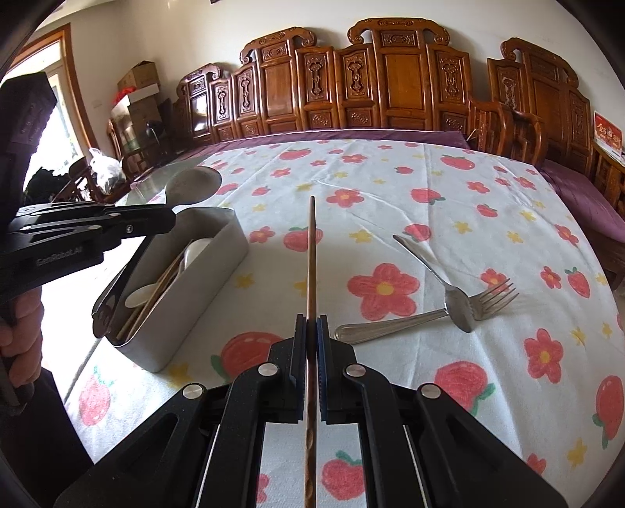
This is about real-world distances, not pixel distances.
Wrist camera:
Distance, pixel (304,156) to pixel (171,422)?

56.5 cm.

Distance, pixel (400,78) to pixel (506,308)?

119.6 cm.

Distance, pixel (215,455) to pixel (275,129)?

151.9 cm.

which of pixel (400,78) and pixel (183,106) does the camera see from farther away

Pixel (183,106).

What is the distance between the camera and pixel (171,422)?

5.2 cm.

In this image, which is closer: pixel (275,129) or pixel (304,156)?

Pixel (304,156).

